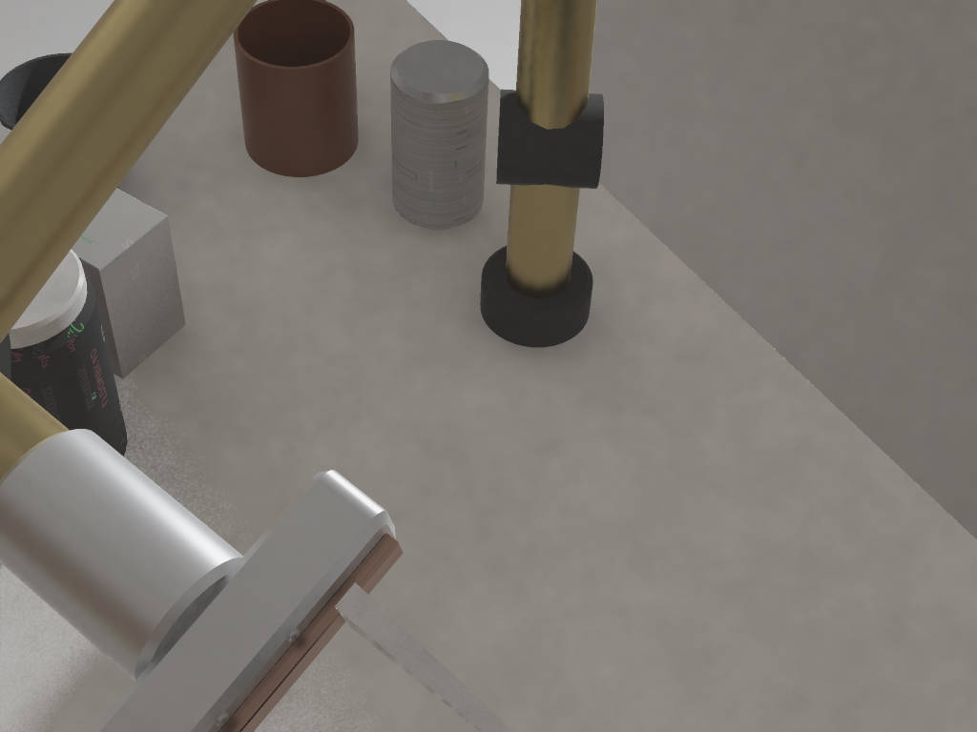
how far away is the can @ (438, 133) from the camera in this shot
(Unit: centimeters) Just the number.
102.3
What distance is the mug @ (302, 99) from the camera at? (Unit: centimeters) Just the number.
107.3
What is the depth separation between the spot at pixel (116, 679) and the spot at pixel (333, 29), the farther of the two? (Unit: centimeters) Just the number.
26.7
